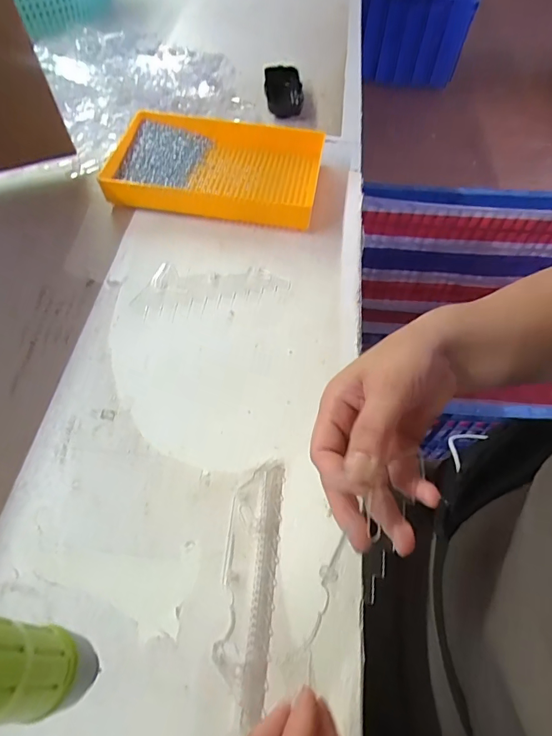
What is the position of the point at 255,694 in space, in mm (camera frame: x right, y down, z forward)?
(-13, 206, 273)

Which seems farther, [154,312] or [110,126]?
[110,126]

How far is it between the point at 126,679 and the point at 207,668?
0.051 metres

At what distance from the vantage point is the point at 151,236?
0.483m

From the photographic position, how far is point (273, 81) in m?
0.647

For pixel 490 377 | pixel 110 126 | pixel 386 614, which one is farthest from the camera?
pixel 110 126

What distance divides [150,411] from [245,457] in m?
0.093

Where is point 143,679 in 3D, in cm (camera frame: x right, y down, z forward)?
(-8.4, 19.8, 27.5)

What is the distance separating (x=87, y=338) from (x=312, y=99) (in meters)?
0.489

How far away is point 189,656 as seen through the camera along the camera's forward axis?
28.2 centimetres

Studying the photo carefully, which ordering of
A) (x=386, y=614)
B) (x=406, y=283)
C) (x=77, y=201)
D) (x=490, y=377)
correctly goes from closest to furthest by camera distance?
(x=490, y=377) → (x=386, y=614) → (x=77, y=201) → (x=406, y=283)

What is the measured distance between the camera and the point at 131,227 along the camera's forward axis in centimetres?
48.3

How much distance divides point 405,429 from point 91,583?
24.4 centimetres

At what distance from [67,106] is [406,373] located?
0.607 meters

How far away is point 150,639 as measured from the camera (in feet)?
0.940

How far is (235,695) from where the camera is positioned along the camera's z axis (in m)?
0.273

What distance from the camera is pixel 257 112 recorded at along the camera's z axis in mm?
619

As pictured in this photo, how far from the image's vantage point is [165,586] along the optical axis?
304mm

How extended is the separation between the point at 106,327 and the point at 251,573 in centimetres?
26.1

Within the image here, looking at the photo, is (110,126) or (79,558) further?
(110,126)

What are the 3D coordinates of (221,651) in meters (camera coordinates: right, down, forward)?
(-0.036, 0.187, 0.284)

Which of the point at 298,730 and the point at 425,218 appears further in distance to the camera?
the point at 425,218

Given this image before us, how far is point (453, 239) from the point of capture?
1.142 metres
